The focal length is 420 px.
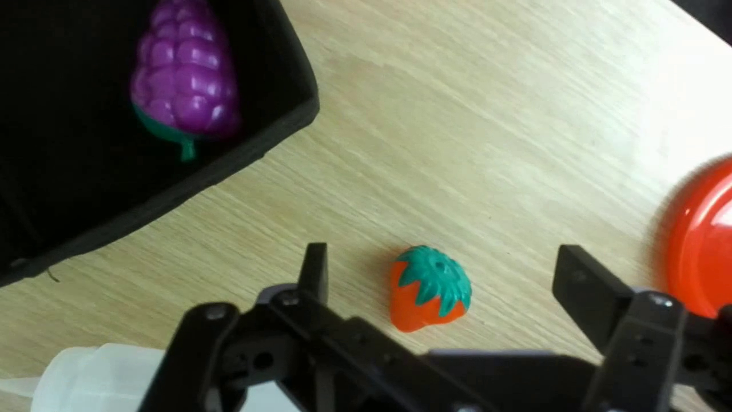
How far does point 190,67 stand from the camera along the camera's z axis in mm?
181

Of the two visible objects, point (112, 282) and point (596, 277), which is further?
point (112, 282)

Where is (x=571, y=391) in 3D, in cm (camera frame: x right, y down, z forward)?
(4.1, 3.7, 8.5)

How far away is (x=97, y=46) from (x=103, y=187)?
0.071m

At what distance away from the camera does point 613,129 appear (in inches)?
9.90

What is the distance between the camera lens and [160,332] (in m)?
0.237

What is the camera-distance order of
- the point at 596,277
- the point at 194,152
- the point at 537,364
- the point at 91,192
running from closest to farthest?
the point at 537,364
the point at 596,277
the point at 194,152
the point at 91,192

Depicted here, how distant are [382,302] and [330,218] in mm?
59

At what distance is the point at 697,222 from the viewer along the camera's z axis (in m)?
0.258

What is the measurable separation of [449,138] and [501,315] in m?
0.113

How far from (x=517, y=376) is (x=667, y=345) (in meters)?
0.033

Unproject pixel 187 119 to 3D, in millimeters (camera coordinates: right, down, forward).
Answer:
(-76, -38, 180)

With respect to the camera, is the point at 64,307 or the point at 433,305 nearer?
the point at 433,305

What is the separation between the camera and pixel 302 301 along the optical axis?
0.114 meters

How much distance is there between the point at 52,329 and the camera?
230 mm

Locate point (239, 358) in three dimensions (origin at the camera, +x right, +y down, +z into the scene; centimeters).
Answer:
(-3.3, 3.9, 10.8)

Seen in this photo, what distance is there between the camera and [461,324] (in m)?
0.256

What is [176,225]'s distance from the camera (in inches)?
9.05

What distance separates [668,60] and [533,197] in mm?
114

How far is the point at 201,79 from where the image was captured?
18.2 cm

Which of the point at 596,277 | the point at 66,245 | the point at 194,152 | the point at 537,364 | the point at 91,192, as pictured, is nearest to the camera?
the point at 537,364

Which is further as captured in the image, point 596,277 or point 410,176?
point 410,176

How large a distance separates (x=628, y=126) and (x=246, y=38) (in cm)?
22.6
